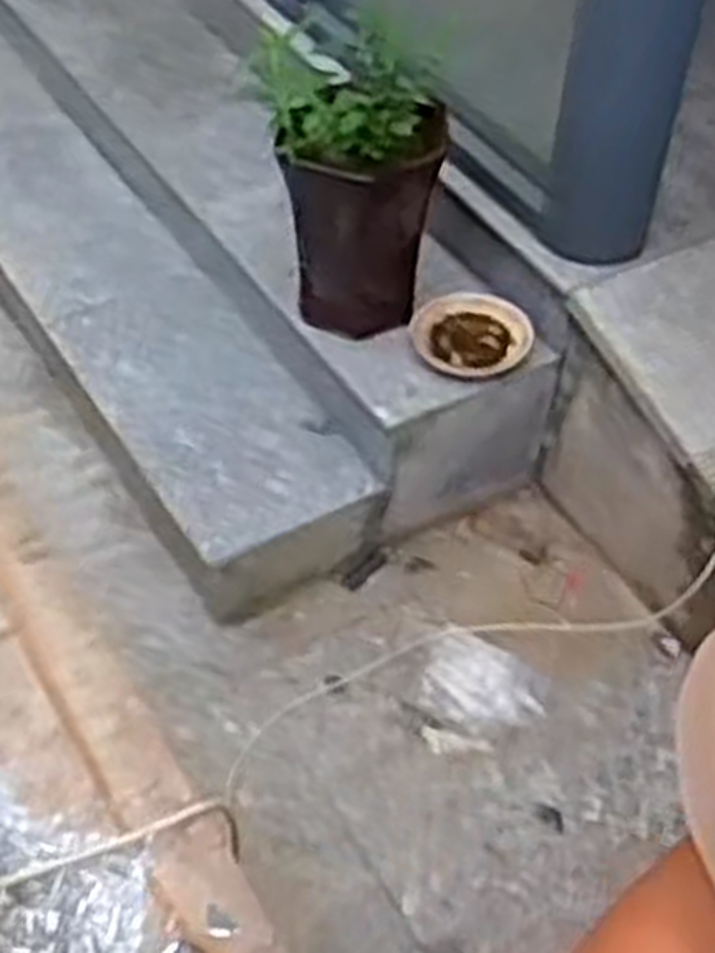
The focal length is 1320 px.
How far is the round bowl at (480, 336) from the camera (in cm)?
192.5
